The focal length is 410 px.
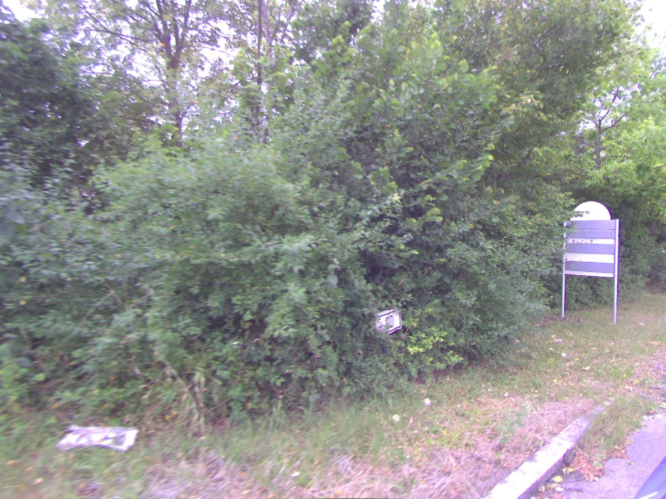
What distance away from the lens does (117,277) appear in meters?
3.50

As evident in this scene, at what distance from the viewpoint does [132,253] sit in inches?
126

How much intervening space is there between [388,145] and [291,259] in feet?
5.65

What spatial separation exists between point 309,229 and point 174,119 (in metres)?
1.30

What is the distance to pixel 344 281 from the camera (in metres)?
3.84

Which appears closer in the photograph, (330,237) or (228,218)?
(228,218)

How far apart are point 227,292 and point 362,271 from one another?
139cm

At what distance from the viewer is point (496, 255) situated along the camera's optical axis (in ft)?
16.7

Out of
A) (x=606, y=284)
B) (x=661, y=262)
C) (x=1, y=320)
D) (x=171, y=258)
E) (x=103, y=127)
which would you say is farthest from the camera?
(x=661, y=262)

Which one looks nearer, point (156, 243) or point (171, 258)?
point (171, 258)

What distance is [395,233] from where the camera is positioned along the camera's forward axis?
4.19 m

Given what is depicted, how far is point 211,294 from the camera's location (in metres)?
3.58

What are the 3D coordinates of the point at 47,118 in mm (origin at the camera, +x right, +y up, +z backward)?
(-3922, 1735, -5880)

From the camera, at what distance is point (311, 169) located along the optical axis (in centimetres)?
394

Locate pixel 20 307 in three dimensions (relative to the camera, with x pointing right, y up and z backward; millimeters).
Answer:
(-2308, -412, -3189)

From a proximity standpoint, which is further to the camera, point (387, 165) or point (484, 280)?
point (484, 280)

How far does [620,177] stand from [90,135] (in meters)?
10.2

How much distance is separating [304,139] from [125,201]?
1.42 metres

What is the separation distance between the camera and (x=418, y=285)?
4437mm

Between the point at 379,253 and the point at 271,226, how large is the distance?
3.75ft

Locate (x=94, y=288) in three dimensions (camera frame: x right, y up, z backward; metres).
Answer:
(-2.01, -0.32, -3.61)

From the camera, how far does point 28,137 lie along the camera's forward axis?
5179 millimetres

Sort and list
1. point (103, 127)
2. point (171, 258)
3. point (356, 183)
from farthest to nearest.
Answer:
point (103, 127), point (356, 183), point (171, 258)
